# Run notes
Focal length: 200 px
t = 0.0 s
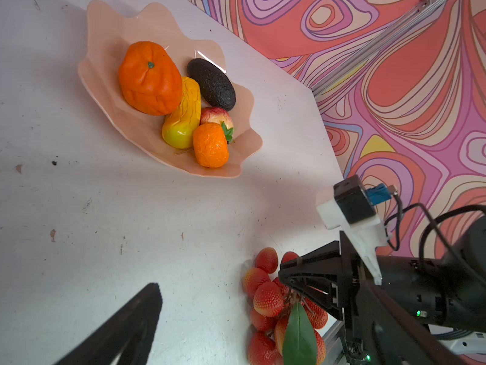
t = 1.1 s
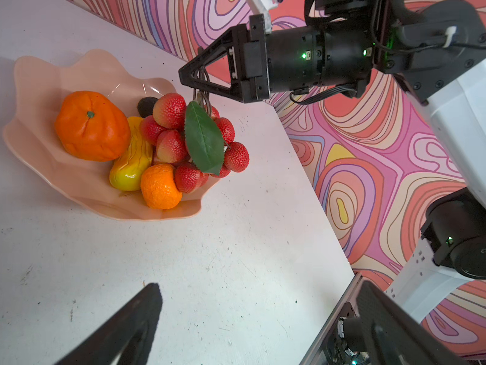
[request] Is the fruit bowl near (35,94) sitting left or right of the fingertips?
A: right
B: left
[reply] B: left
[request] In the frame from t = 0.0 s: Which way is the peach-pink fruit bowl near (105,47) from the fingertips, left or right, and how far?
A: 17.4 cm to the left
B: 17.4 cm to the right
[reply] A: 17.4 cm to the left
